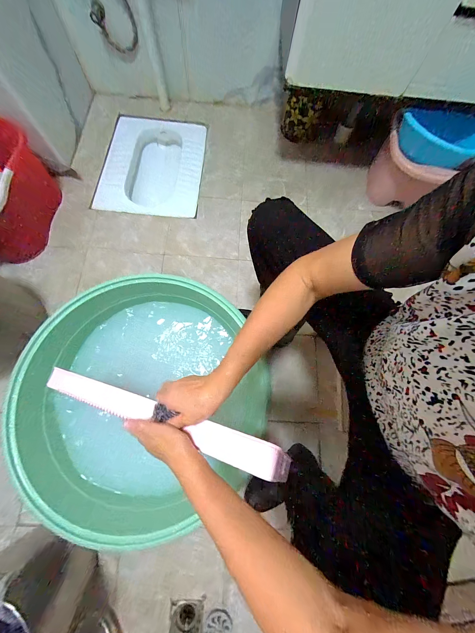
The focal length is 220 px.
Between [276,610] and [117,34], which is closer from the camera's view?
[276,610]

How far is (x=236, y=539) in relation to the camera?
258 millimetres

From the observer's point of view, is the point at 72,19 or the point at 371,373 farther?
the point at 72,19

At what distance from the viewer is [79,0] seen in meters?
0.823

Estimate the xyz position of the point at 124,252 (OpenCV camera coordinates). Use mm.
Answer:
(-453, -256, 884)

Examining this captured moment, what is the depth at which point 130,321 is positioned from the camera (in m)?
0.756

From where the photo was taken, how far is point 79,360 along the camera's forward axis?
70.7 cm

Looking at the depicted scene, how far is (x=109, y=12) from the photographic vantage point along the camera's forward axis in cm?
84.0

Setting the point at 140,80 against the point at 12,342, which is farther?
the point at 140,80

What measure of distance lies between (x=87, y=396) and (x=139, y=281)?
328mm

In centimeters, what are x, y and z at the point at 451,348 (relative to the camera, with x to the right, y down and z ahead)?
(20.2, 3.0, 20.9)

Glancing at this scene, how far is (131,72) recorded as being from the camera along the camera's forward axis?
102.9 centimetres

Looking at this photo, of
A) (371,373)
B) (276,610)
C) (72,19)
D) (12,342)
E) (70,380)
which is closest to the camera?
(276,610)

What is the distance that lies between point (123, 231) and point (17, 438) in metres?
0.739

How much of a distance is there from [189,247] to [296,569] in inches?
36.56

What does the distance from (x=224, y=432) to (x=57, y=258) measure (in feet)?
3.332

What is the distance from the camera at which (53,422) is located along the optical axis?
24.14 inches

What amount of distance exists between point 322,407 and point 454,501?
54.8cm

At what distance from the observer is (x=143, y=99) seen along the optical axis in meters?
1.139

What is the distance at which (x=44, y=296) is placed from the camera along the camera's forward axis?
84.5cm

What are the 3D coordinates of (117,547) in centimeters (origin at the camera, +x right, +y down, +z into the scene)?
(-25.7, 49.6, 47.3)

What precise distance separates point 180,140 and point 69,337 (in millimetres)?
1154

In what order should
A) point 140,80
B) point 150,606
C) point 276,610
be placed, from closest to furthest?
1. point 276,610
2. point 150,606
3. point 140,80
